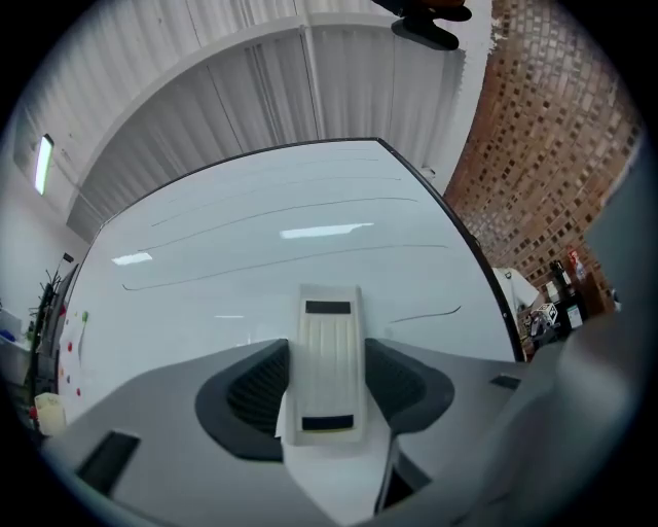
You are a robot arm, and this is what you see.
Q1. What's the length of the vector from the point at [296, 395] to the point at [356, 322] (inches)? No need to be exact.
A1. It's about 3 inches.

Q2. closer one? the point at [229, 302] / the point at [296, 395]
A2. The point at [296, 395] sits closer.

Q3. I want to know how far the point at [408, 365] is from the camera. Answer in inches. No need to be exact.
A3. Depth: 3 inches.

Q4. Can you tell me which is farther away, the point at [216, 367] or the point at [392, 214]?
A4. The point at [392, 214] is deeper.

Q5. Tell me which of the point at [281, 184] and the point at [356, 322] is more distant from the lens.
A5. The point at [281, 184] is the farther one.

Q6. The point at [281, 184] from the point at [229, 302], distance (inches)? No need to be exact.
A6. I'd say 10 inches.

